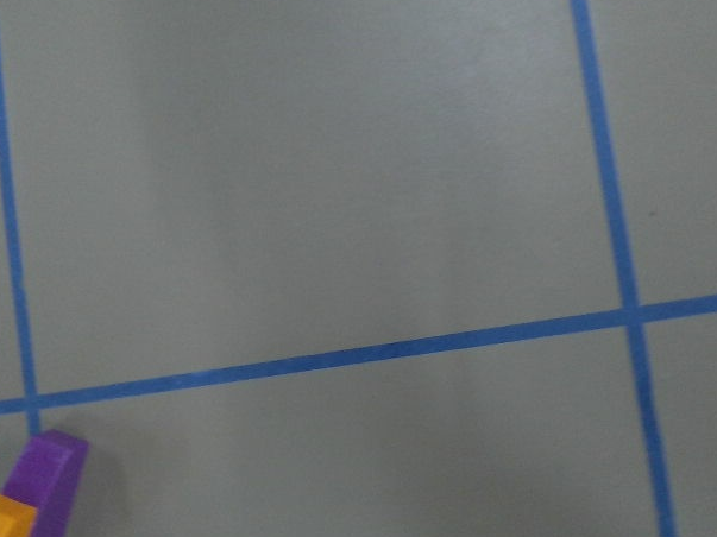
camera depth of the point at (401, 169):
34 centimeters
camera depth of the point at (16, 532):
32 centimeters
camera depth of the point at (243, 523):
35 centimeters
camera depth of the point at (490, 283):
33 centimeters
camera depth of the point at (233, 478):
35 centimeters
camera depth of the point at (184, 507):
36 centimeters
